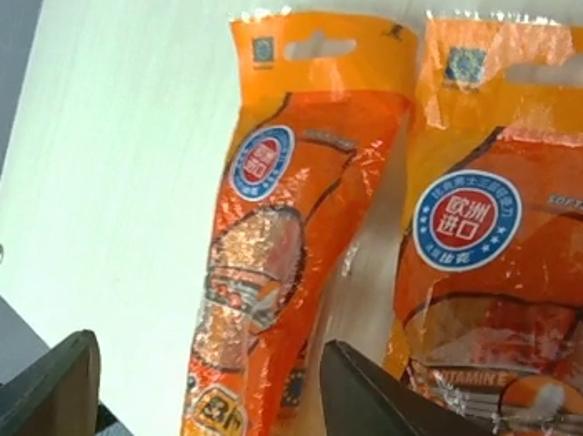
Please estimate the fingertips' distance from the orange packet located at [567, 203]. ~83 mm
